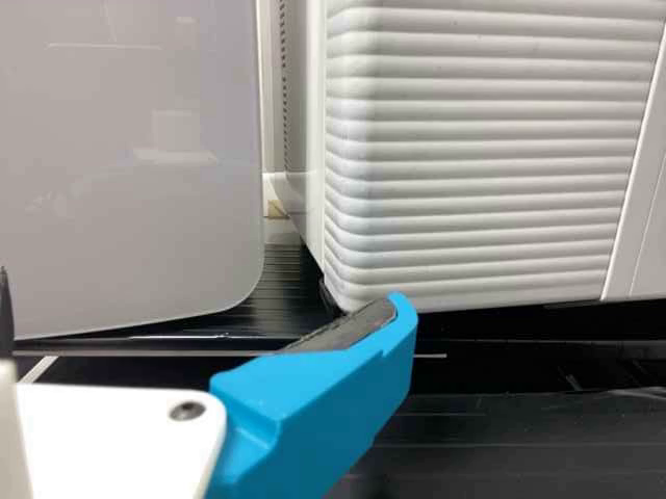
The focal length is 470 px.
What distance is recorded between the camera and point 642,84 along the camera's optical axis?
0.605 ft

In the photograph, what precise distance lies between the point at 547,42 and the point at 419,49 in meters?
0.048

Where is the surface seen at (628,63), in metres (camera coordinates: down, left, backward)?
(-0.071, -0.113, -0.180)

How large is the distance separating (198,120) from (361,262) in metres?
0.091

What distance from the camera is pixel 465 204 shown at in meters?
0.196

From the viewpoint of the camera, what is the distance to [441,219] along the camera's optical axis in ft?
0.648

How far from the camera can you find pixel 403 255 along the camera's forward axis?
201mm

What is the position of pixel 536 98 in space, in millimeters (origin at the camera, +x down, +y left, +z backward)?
(-58, -79, -182)

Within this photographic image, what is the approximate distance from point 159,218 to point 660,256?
0.747ft

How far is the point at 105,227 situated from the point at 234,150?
6.5cm

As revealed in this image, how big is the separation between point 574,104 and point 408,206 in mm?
75

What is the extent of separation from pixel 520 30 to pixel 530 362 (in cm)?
15.9

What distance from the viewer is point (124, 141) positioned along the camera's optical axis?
7.59 inches

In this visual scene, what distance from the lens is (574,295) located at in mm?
221

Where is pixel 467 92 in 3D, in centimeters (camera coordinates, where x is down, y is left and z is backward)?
(-5.9, -5.1, -17.8)

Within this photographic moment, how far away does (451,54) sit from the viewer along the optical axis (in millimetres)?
173

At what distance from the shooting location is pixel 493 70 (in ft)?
0.577

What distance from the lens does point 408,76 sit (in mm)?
174
